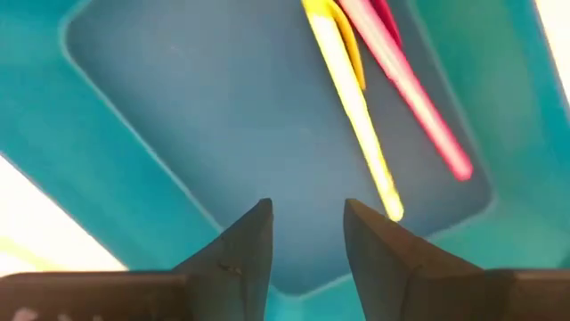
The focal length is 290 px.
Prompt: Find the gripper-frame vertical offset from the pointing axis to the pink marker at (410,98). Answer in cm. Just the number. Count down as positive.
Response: -3.4

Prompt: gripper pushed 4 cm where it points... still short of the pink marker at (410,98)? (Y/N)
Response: Y

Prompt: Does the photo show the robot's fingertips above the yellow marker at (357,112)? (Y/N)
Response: N

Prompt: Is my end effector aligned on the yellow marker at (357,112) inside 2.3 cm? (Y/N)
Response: N

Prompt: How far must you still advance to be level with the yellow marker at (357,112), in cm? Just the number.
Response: 5.9

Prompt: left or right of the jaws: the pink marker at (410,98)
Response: right

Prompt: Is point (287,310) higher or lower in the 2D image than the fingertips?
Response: lower

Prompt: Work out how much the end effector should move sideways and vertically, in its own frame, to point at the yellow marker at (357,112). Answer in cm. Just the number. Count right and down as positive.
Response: [3.0, -2.6]

